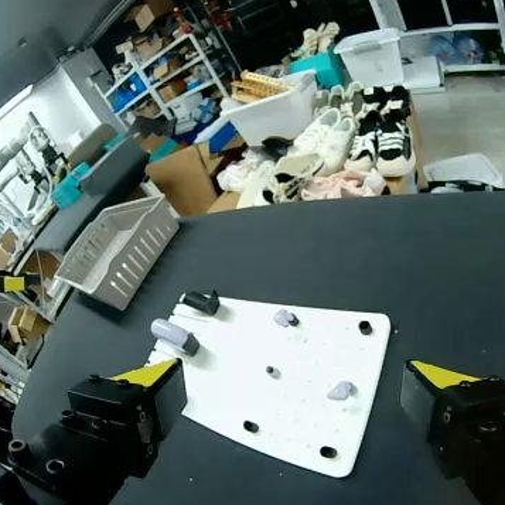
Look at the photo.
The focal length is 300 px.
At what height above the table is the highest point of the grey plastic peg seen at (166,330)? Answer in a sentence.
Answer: It reaches 5.4 centimeters.
